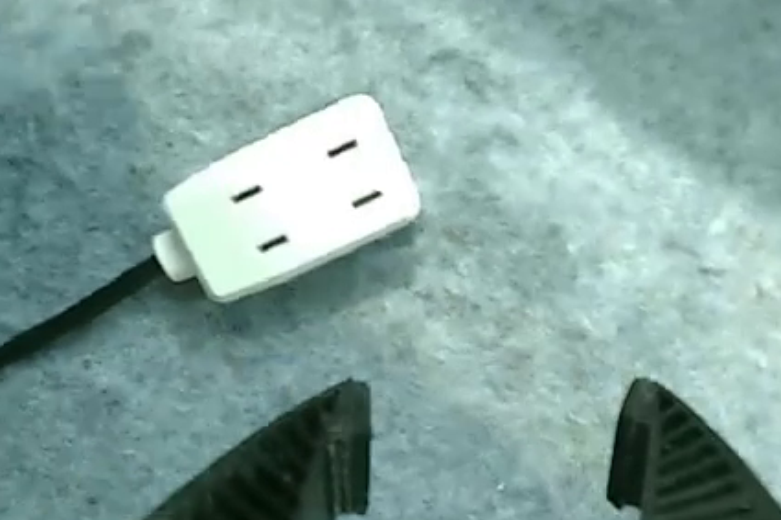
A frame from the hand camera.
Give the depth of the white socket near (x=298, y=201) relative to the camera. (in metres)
Depth: 0.172 metres.
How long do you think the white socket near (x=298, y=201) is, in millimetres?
Somewhere around 59 millimetres.
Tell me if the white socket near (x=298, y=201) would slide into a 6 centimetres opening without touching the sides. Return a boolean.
True
